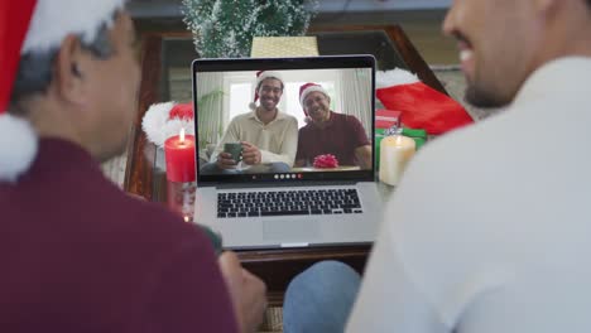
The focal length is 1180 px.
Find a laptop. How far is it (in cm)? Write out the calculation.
Pixel: (288, 151)
Opposite edges: (255, 58), (318, 245)
Span in pixels = √((318 − 255)² + (245 − 58)²) = 197 px
Physical span ≈ 38.5 cm
Depth = focal length × physical span / span in pixels = 1180 × 38.5 / 197 = 230.6 cm
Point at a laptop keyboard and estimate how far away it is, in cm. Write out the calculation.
Pixel: (288, 203)
Opposite edges: (217, 204), (359, 202)
Span in pixels = √((359 − 217)² + (204 − 202)²) = 142 px
Physical span ≈ 26.7 cm
Depth = focal length × physical span / span in pixels = 1180 × 26.7 / 142 = 221.9 cm
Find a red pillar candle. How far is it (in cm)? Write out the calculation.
Pixel: (179, 158)
Opposite edges: (181, 130), (181, 182)
Span in pixels = 182 − 130 = 52 px
Physical span ≈ 10.2 cm
Depth = focal length × physical span / span in pixels = 1180 × 10.2 / 52 = 231.5 cm
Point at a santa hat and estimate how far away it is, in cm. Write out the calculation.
Pixel: (419, 102)
Opposite edges: (376, 80), (464, 125)
Span in pixels = √((464 − 376)² + (125 − 80)²) = 99 px
Physical span ≈ 22.0 cm
Depth = focal length × physical span / span in pixels = 1180 × 22.0 / 99 = 262.2 cm
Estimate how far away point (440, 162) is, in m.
1.56
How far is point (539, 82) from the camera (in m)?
1.61
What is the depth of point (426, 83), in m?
2.78
